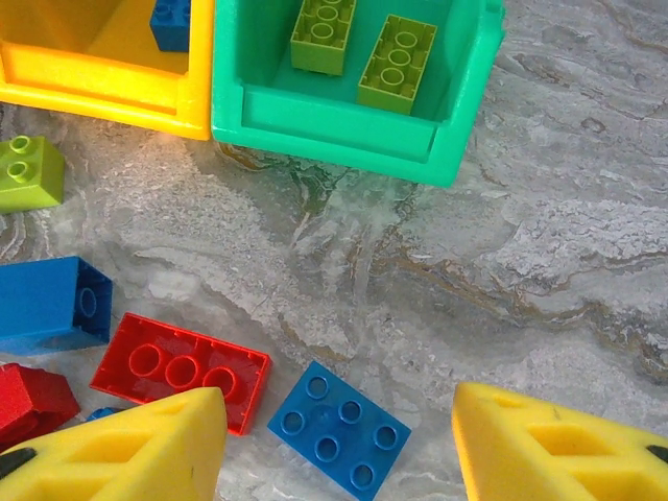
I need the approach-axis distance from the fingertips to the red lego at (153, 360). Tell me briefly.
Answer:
6.5 centimetres along the approach axis.
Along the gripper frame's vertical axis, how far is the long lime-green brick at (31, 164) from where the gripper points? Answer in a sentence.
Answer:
The TCP, moving up or down in the end effector's frame to center on the long lime-green brick at (31, 164), needs to go 2.5 centimetres up.
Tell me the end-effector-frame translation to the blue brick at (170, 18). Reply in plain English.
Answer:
About 10.0 centimetres to the left, 9.5 centimetres up and 21.1 centimetres forward.
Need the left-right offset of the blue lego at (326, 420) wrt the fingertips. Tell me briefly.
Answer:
Around 0.4 centimetres to the left.
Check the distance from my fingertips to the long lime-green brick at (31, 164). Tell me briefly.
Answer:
About 20.4 centimetres from the long lime-green brick at (31, 164).
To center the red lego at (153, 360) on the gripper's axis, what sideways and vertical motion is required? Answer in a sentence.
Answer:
Aligning the claw with the red lego at (153, 360) in the gripper frame takes 7.7 centimetres to the left and 4.2 centimetres down.
